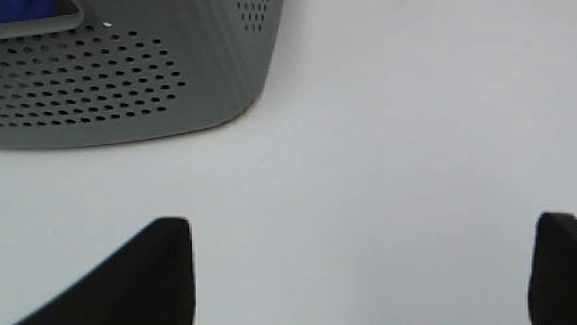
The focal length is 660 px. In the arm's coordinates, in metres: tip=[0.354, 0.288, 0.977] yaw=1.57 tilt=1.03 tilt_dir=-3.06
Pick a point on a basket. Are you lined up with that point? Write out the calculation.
Basket: at (136, 24)
Going straight down, the gripper lands: below the image
Offset right in the image: about -0.146 m
Offset up in the image: about 0.212 m
Image right, in the arm's axes = (cos(yaw), sin(yaw)) = (cos(1.57), sin(1.57)) = (0.001, 1.000)
Image up, in the arm's axes = (-sin(yaw), cos(yaw)) = (-1.000, 0.001)
Move = offset right * image right + offset up * image up = -0.146 * (0.001, 1.000) + 0.212 * (-1.000, 0.001) = (-0.212, -0.146) m
Goal = tip + move = (0.354, 0.288) + (-0.212, -0.146) = (0.142, 0.142) m
Distance to move = sqrt((-0.212)^2 + (-0.146)^2) = 0.257 m
Lined up (within 0.02 m)? 0.257 >= 0.02, so no
